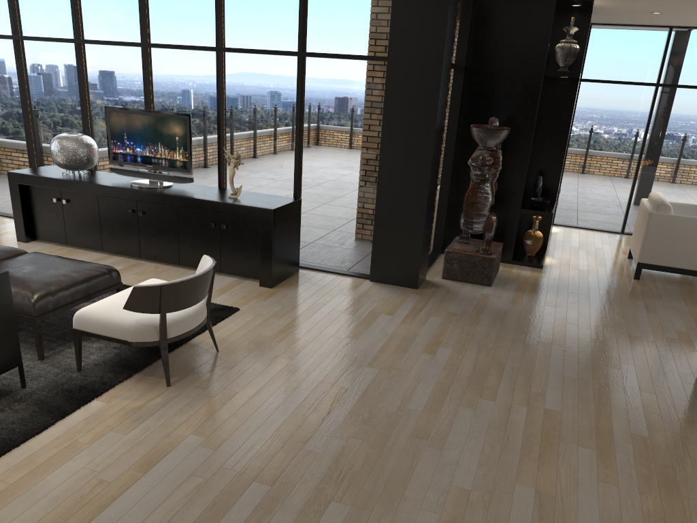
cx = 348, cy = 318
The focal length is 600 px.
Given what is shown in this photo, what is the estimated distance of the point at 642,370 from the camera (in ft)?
14.5

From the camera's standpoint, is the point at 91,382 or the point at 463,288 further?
the point at 463,288

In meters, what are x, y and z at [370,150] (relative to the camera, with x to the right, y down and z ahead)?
(0.21, -1.58, 5.62)

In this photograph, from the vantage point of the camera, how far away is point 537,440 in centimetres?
345

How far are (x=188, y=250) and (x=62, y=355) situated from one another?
207 centimetres

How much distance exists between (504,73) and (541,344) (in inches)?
123

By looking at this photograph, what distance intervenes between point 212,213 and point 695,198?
6704 millimetres

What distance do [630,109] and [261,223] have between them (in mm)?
5819

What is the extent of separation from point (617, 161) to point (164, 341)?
729 centimetres

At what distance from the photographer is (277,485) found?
2922 millimetres

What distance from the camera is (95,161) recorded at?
622 cm

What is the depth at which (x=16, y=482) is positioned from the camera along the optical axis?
2820 mm

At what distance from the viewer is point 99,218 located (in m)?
6.09

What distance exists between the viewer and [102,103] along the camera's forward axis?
644cm

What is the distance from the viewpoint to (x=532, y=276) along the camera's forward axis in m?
6.46

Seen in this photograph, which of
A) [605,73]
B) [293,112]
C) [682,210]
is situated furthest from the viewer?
[605,73]

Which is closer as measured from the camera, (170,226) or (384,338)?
(384,338)

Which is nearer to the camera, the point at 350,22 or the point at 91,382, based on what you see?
the point at 91,382

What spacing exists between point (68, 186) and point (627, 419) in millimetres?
5407

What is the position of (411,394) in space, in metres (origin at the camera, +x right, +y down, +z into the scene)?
(0.40, 0.48, 3.85)

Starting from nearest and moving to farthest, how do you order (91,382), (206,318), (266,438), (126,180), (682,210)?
1. (266,438)
2. (91,382)
3. (206,318)
4. (126,180)
5. (682,210)

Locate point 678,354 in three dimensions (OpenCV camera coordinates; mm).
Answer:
(2603, 279, 4743)

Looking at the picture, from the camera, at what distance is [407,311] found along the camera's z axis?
17.2 ft
